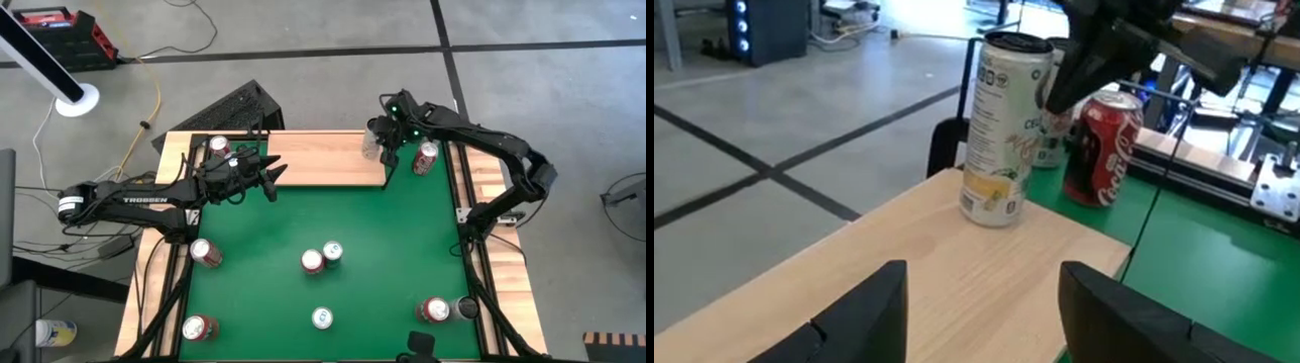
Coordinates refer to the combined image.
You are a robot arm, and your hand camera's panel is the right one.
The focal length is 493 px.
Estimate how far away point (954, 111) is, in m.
2.818
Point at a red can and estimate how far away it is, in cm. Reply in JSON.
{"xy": [1104, 148], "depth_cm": 54.8}
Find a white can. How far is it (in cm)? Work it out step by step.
Pixel: (994, 132)
Opposite edges: (993, 226), (1020, 34)
Apparent span = sqrt((1020 - 993)**2 + (226 - 34)**2) = 194 px
Real span ~ 16.8 cm
Distance from the camera = focal length * real span / apparent span = 493 * 16.8 / 194 = 42.7 cm
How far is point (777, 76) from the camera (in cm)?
300.2
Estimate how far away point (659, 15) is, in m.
2.735
